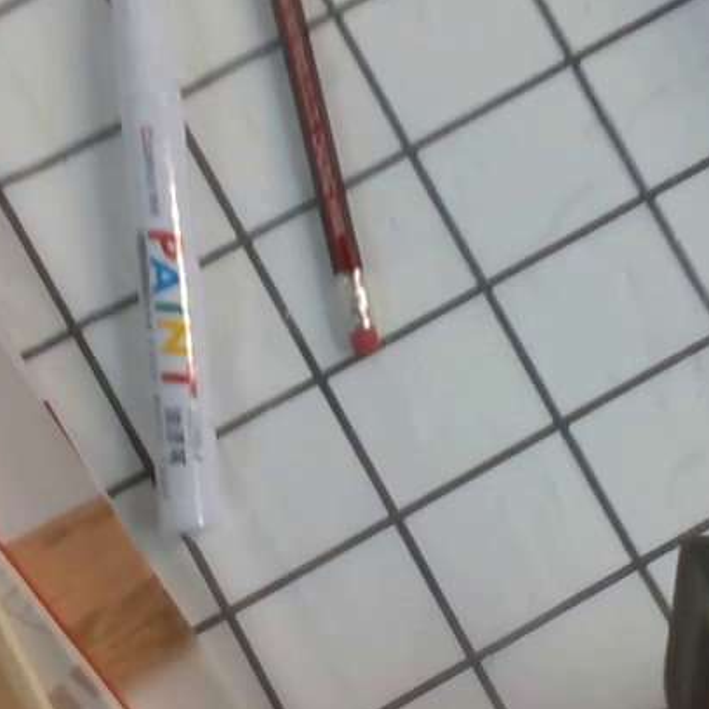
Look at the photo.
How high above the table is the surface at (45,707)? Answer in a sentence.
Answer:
Measured up from the table, the surface at (45,707) is at 2.8 centimeters.
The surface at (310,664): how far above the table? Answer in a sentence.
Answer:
The surface at (310,664) is 0.0 centimeters above the table.
